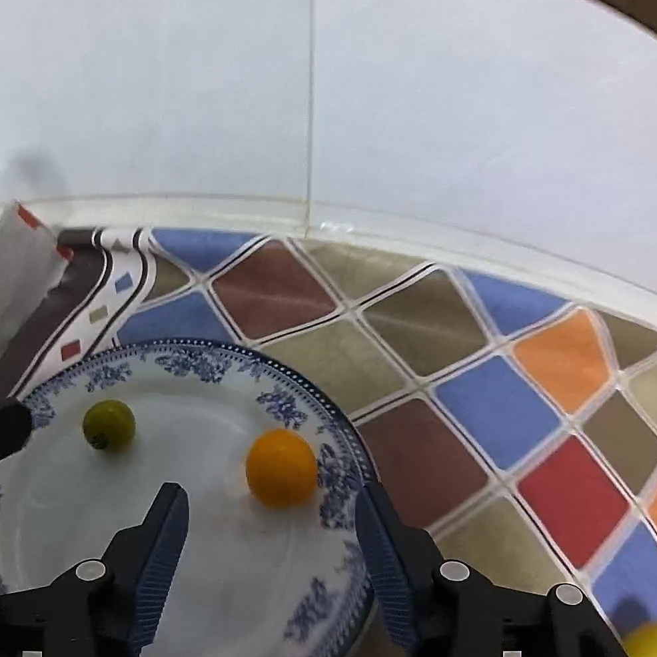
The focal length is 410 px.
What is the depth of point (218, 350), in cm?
24.1
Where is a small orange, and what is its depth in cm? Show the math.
Pixel: (282, 468)
Edges: (271, 430), (290, 505)
Apparent size = sqrt((290 - 271)^2 + (505 - 430)^2) = 77 px
Actual size ≈ 3.5 cm
Depth = focal length * actual size / apparent size = 410 * 3.5 / 77 = 18.6 cm
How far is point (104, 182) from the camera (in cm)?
28.1
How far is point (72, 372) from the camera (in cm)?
23.3
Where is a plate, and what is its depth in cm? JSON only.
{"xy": [267, 604], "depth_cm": 15.7}
